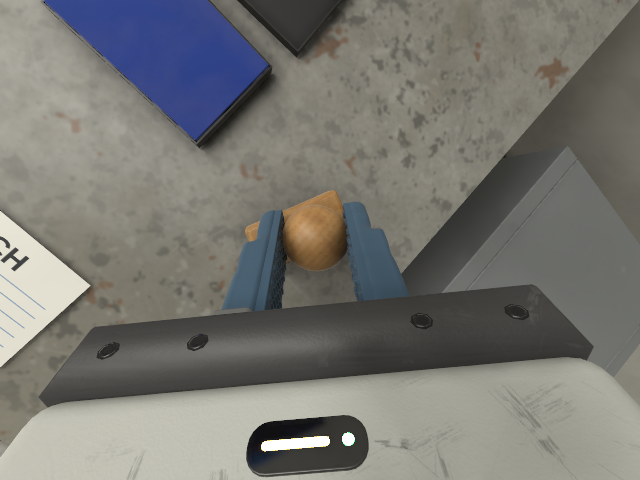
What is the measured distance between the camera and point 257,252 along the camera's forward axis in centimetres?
12.5

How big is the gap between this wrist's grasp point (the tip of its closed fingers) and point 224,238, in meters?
0.090

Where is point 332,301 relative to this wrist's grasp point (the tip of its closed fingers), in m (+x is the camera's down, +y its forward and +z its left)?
(0.057, 0.084, -0.013)

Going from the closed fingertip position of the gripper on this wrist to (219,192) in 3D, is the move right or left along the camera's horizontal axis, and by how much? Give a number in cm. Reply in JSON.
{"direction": "left", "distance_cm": 6.7}

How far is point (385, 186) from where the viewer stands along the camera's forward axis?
0.811 ft

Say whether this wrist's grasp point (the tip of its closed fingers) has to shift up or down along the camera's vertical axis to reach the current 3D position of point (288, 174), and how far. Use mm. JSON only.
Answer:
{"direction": "up", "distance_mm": 39}

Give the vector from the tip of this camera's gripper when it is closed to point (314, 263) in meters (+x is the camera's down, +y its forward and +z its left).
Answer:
(0.019, -0.023, 0.000)

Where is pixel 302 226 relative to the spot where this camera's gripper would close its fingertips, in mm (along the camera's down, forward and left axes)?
(3, -26, 5)

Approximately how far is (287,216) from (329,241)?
6.1 centimetres

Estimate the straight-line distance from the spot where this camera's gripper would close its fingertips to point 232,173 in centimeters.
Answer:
9.1

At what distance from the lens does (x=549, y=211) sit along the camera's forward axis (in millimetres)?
369

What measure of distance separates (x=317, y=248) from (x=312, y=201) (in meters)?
0.064

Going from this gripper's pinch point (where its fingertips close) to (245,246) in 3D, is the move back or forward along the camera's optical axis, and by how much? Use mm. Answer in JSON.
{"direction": "back", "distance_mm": 33}

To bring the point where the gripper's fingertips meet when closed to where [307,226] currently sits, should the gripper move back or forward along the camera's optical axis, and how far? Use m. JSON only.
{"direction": "back", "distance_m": 0.027}

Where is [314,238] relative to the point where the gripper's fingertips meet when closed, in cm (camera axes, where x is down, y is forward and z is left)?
(0.8, -2.8, 0.0)

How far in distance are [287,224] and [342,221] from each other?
25mm

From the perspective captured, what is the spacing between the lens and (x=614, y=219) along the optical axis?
391mm

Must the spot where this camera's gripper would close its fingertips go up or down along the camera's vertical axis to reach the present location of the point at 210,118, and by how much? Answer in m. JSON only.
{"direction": "up", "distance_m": 0.069}

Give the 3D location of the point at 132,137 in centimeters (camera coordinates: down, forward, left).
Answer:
(-6.7, 20.6, 12.2)

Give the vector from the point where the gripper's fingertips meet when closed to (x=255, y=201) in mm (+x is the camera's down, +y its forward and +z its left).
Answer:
(-19, 63, 43)
